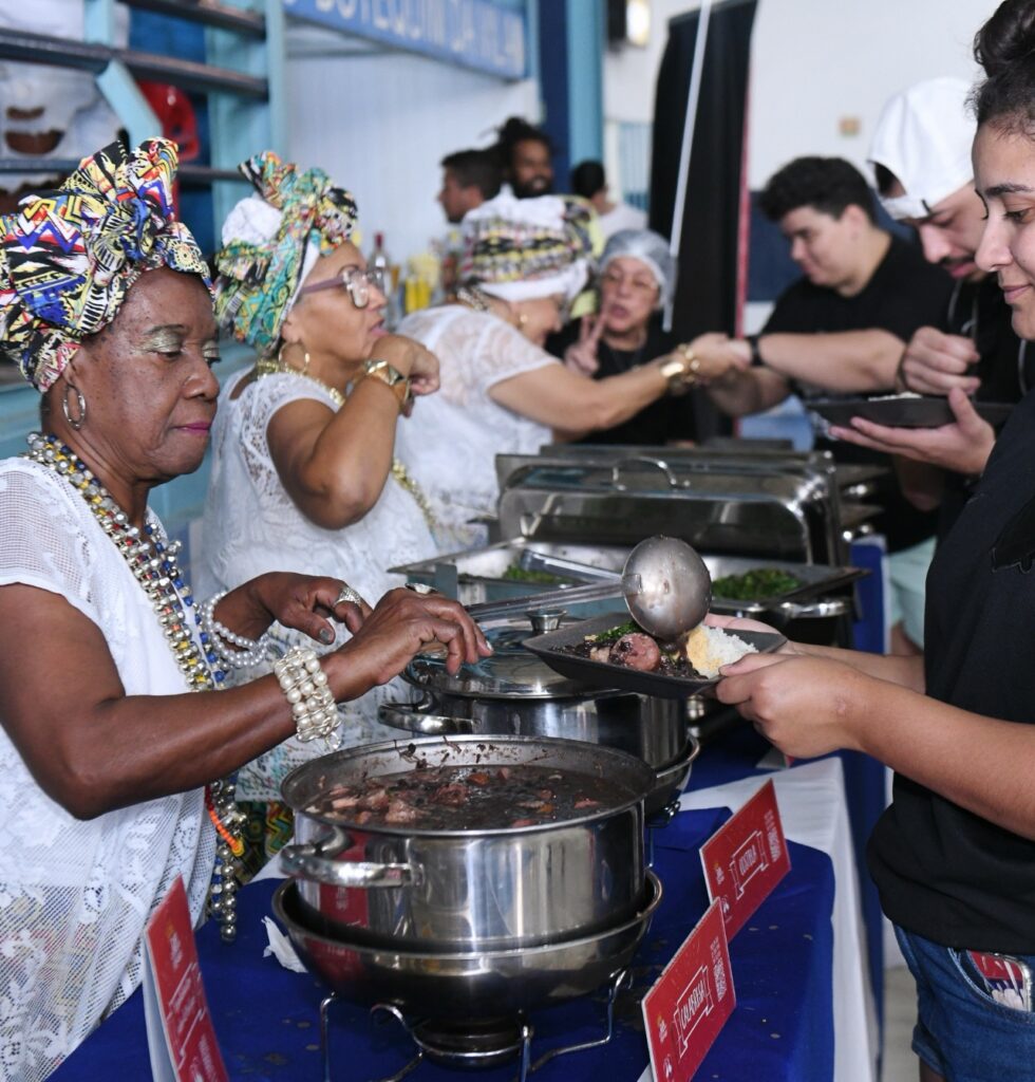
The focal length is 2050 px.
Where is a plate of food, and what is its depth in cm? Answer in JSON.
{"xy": [645, 656], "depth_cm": 193.8}
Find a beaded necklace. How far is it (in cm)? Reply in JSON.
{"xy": [176, 631], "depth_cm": 202.6}
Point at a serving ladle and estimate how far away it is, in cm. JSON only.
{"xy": [642, 589], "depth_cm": 204.7}
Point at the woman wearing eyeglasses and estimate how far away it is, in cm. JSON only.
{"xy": [309, 416], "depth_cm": 263.5}
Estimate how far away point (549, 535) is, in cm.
300.8
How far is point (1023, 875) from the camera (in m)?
1.772
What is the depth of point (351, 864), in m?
1.579
